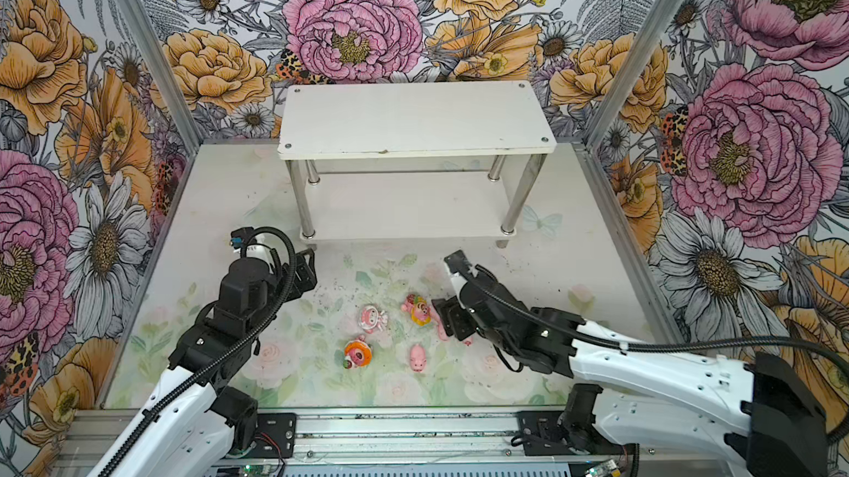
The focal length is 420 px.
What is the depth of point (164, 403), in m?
0.492
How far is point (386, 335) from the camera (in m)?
0.870
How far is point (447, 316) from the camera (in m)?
0.729
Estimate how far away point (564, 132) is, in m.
1.279
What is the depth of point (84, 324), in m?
0.797
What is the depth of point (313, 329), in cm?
87.8
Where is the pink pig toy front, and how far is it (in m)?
(418, 357), 0.823 m
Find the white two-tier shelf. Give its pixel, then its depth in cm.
(443, 160), 117.0 cm
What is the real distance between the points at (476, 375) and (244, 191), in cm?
71.0
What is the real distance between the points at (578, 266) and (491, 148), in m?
0.448
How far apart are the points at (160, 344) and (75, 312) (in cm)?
16.9
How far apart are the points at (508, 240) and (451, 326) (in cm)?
34.9
